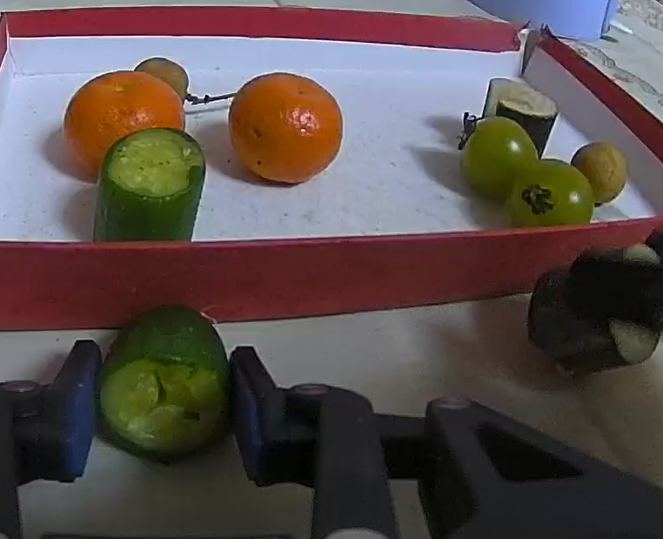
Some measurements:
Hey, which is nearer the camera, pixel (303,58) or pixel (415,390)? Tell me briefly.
It's pixel (415,390).

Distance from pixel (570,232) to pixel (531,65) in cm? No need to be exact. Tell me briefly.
My estimate is 22 cm.

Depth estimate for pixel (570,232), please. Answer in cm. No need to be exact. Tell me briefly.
Maybe 21 cm.

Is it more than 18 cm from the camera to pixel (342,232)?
yes

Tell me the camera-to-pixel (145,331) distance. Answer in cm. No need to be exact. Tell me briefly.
It's roughly 15 cm from the lens.

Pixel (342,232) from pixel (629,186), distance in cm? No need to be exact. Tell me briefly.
It comes to 18 cm.

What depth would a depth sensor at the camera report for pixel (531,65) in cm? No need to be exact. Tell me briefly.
39 cm, roughly.

